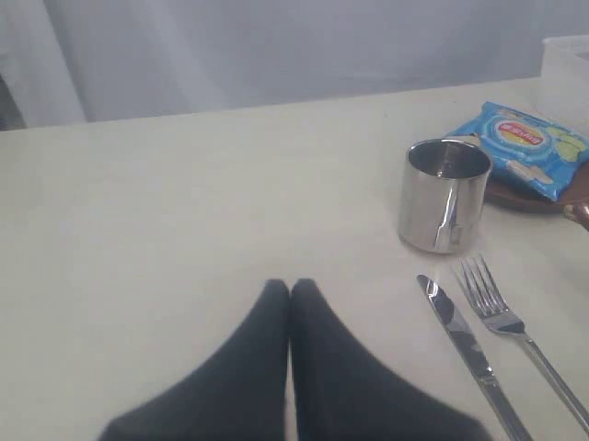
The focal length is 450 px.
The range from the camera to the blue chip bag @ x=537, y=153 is 454 mm.
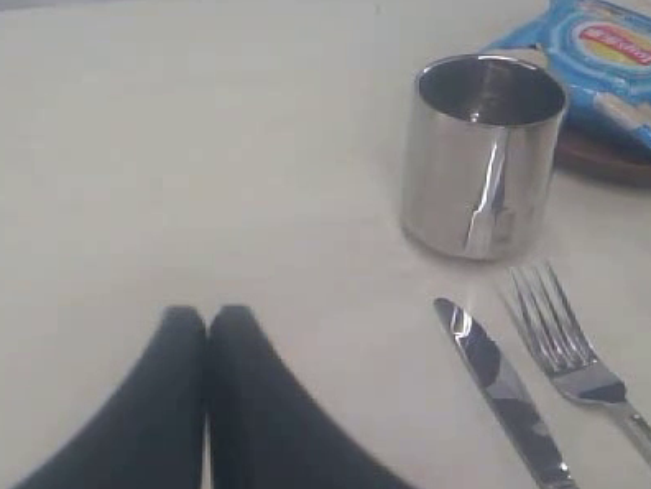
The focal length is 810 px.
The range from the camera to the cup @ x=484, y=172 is 354 mm.
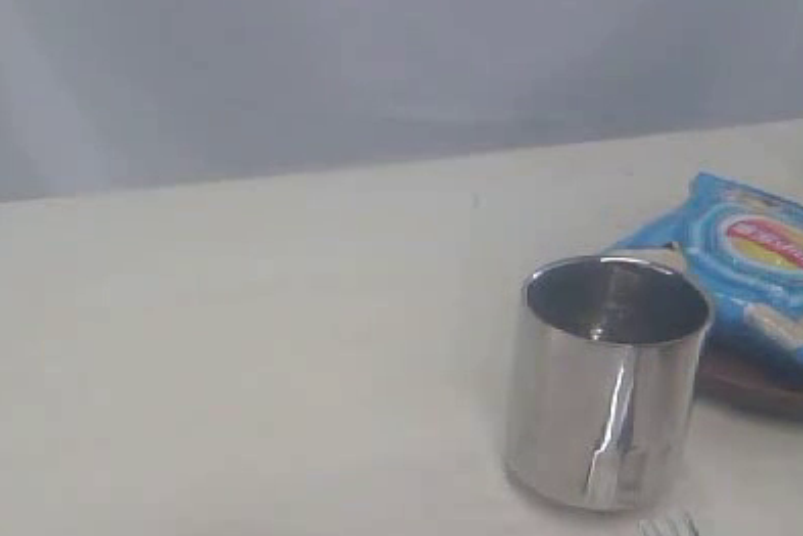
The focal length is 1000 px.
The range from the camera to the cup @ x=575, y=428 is 366 mm.
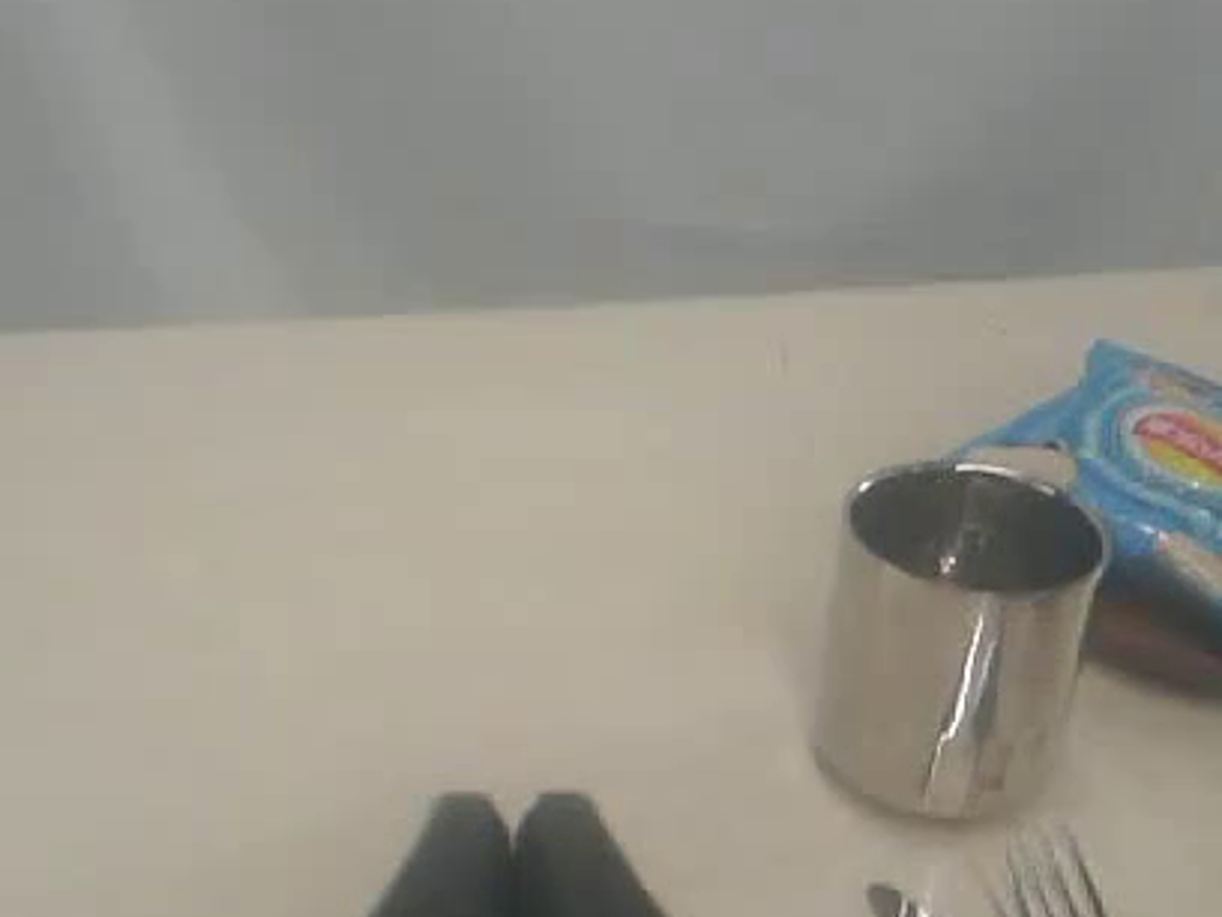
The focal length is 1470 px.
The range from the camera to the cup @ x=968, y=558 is 413 mm.
